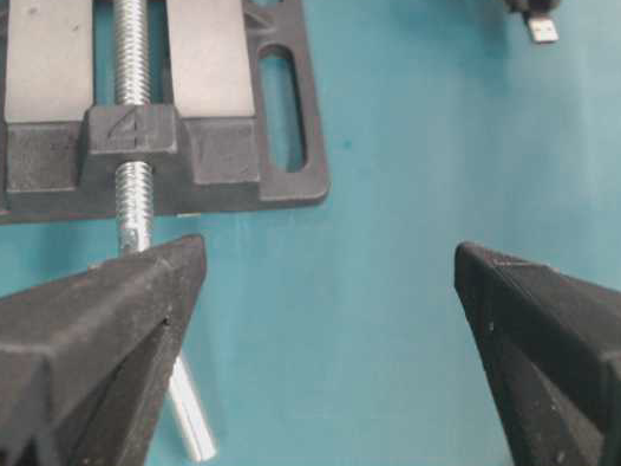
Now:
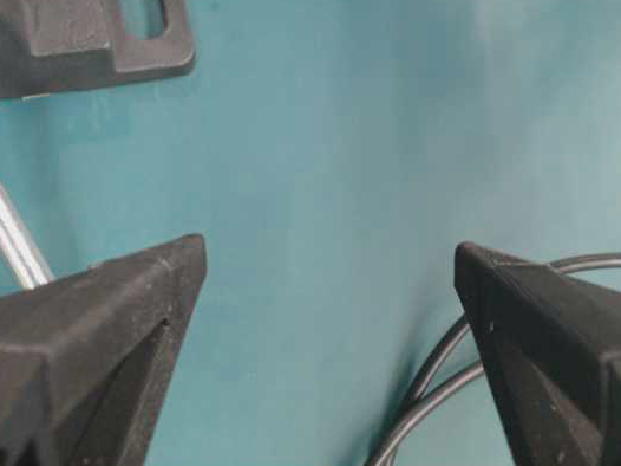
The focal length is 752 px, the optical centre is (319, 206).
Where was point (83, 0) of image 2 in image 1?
[241, 138]
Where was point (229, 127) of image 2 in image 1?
[353, 256]
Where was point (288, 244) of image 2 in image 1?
[399, 370]
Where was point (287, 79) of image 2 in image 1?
[408, 216]
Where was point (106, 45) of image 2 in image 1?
[257, 178]
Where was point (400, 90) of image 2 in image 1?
[511, 234]
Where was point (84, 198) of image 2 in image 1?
[222, 310]
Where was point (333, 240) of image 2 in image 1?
[440, 371]
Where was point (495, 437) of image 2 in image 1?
out of view
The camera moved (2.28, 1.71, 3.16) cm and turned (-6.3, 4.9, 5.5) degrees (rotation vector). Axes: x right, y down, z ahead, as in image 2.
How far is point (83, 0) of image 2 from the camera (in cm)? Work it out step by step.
Match in image 1: (241, 138)
Lens distortion: small
With the camera's turn undone = (241, 138) rotated by (6.3, -4.9, -5.5) degrees = (163, 63)
Parallax in x = 163 - 83 = 80 px
Pixels from centre = 163 - 319 = -156 px
Depth = (focal length × move right - pixels from centre × move ahead) / parallax = (752 × 2.28 - (-156) × 3.16) / 80 = (1714.56 - (-492.96)) / 80 = 2207.52 / 80 = 27.6 cm
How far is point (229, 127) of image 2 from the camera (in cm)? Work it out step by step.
Match in image 1: (353, 256)
Lens distortion: small
With the camera's turn undone = (353, 256) rotated by (6.3, -4.9, -5.5) degrees = (289, 173)
Parallax in x = 289 - 229 = 60 px
Pixels from centre = 289 - 319 = -30 px
Depth = (focal length × move right - pixels from centre × move ahead) / parallax = (752 × 2.28 - (-30) × 3.16) / 60 = (1714.56 - (-94.8)) / 60 = 1809.36 / 60 = 30.2 cm
